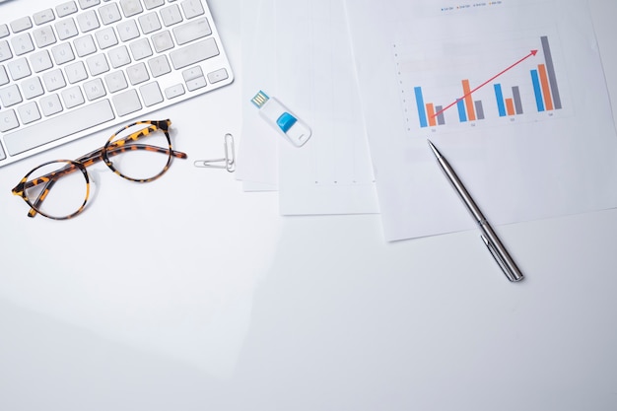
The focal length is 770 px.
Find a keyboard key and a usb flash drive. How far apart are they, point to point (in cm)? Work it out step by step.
Keyboard key: at (58, 127), depth ≈ 62.8 cm
Usb flash drive: at (282, 119), depth ≈ 62.3 cm
Difference in the image plane ≈ 18.3 cm
Depth difference = 62.8 − 62.3 = 0.5 cm
Distance = √(difference in the image plane² + depth difference²) = √(18.3² + 0.5²) = 18.3 cm
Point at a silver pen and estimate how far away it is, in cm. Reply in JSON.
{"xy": [481, 222], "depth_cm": 61.9}
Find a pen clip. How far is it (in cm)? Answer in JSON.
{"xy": [499, 259], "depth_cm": 62.0}
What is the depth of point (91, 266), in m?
0.627
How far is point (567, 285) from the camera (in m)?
0.623
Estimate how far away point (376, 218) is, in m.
0.627
